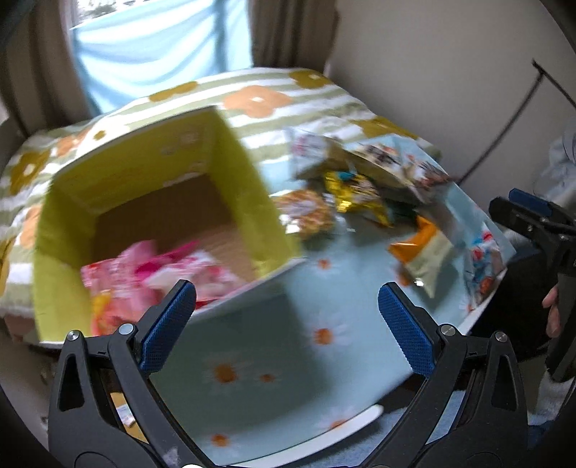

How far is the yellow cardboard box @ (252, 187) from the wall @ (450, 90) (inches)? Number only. 35.5
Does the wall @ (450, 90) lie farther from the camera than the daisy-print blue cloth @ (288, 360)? yes
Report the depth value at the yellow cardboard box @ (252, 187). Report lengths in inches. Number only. 9.8
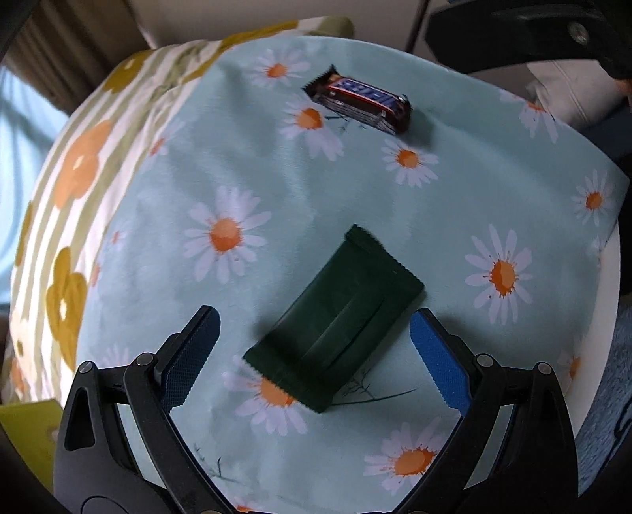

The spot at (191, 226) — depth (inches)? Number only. 5.6
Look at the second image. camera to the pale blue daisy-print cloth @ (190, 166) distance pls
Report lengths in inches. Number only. 6.2
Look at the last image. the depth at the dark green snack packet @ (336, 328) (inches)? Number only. 4.6
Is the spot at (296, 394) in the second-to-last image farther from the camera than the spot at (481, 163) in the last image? yes
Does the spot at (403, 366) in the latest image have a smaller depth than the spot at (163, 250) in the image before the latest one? yes
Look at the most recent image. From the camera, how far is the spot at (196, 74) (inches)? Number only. 16.1
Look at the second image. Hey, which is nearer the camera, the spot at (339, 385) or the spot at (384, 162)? spot at (339, 385)
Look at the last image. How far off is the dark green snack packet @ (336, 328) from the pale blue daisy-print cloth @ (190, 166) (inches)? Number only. 5.9
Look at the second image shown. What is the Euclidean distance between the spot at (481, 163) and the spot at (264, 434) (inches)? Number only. 8.9
